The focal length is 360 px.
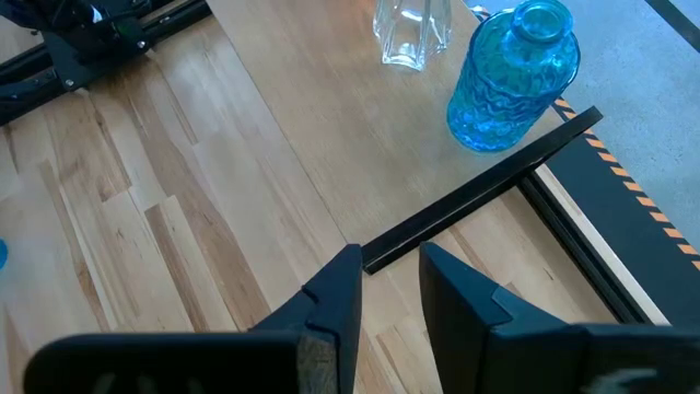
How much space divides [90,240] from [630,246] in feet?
4.726

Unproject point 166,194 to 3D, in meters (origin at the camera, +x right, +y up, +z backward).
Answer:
(-0.241, 0.005, -0.449)

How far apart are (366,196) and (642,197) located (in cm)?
134.2

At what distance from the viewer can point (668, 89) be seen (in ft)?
4.249

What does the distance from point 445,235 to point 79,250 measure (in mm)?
449

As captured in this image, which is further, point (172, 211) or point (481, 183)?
point (172, 211)

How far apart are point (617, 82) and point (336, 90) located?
1.467m

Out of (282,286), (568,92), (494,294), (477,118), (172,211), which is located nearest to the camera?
(494,294)

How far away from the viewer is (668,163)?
1239 millimetres

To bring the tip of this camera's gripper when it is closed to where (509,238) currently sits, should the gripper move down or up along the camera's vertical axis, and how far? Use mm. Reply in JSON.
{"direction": "down", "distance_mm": 27}

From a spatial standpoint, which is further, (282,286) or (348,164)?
(282,286)

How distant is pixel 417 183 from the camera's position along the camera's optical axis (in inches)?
10.95

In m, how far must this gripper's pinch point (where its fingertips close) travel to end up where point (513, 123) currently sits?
0.166

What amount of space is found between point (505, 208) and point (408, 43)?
0.222m

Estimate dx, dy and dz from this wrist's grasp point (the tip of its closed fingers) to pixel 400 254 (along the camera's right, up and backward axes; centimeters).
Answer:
(4.0, -4.5, -29.5)

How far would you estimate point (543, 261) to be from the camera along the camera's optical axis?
0.397m

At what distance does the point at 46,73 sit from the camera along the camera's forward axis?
47.9cm

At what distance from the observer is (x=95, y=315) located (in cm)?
41.7

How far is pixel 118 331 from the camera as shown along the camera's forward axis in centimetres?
41.1

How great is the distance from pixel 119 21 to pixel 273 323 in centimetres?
58.2

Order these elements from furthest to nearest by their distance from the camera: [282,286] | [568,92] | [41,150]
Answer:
[568,92]
[41,150]
[282,286]

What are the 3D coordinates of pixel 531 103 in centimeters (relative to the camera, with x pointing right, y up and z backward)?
(10.1, 5.5, -20.6)

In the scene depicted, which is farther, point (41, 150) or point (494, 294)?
point (41, 150)

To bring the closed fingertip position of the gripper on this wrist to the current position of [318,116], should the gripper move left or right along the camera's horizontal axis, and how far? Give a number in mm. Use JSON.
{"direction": "left", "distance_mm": 42}

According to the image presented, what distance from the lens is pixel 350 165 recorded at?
286mm

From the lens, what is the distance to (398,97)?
0.297 meters

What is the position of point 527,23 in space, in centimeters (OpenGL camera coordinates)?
(8.9, 9.1, -18.4)
